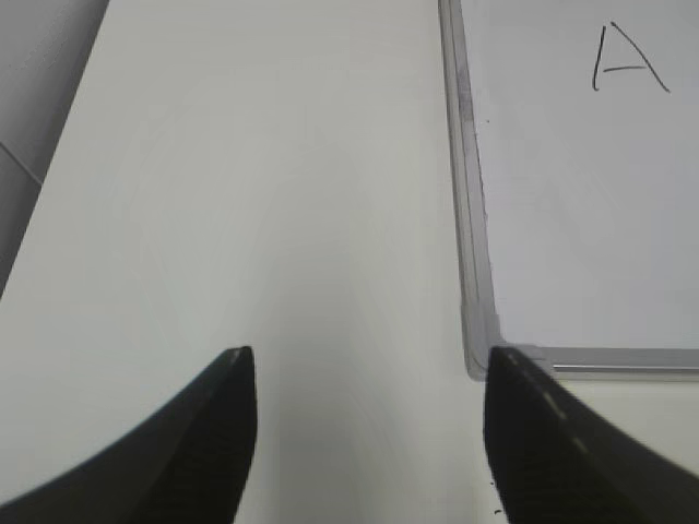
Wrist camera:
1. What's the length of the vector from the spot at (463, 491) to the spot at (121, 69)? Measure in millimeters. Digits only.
464
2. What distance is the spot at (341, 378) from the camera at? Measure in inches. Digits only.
13.6
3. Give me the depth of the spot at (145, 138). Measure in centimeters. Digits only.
46.5
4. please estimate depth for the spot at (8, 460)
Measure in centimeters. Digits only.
33.0
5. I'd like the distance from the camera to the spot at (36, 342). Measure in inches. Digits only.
14.6
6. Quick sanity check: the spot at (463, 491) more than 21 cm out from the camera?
yep
